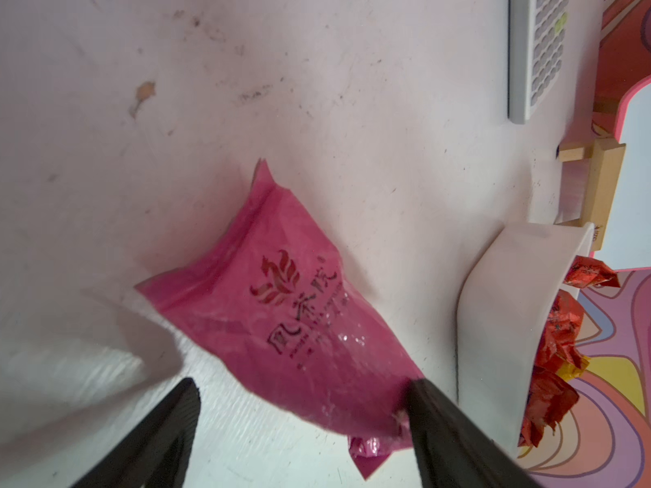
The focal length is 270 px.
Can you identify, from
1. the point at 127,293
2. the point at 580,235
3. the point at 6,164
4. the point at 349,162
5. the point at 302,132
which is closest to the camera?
the point at 6,164

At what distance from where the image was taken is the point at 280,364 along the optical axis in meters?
0.08

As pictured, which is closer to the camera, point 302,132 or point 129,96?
point 129,96

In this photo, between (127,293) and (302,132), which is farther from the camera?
(302,132)

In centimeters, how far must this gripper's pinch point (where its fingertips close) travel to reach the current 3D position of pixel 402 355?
3.7

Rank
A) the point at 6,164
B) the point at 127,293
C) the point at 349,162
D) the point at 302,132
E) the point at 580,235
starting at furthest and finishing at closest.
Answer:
the point at 580,235 > the point at 349,162 > the point at 302,132 > the point at 127,293 > the point at 6,164

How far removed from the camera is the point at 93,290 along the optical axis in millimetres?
74

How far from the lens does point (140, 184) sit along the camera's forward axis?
7.5 centimetres

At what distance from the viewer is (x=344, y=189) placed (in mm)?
130

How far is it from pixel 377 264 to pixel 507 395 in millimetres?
206

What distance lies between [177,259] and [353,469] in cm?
21.2

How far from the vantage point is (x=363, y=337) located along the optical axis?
9.3 cm

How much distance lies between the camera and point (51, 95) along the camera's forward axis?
58mm

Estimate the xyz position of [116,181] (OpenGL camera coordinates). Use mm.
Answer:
(-59, 16, -71)

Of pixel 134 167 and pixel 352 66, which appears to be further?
pixel 352 66

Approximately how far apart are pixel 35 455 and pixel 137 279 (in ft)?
0.18

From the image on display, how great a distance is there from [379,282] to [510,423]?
9.03 inches

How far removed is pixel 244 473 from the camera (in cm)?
13.4

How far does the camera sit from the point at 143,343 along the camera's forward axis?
0.09 meters

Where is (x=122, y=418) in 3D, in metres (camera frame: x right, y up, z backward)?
(-0.069, -0.056, -0.088)

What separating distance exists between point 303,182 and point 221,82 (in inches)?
1.78

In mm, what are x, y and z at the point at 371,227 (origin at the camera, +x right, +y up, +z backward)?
(24, 8, -151)

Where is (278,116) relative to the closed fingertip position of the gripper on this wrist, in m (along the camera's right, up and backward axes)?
(-0.009, 0.093, -0.004)

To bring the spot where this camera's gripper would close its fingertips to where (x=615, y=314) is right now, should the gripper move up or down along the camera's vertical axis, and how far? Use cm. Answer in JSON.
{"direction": "down", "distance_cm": 9.2}

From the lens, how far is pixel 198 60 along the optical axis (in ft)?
0.25

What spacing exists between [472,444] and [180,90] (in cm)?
11.6

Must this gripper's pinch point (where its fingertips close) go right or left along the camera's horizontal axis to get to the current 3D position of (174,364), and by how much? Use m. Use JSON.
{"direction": "left", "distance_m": 0.047}
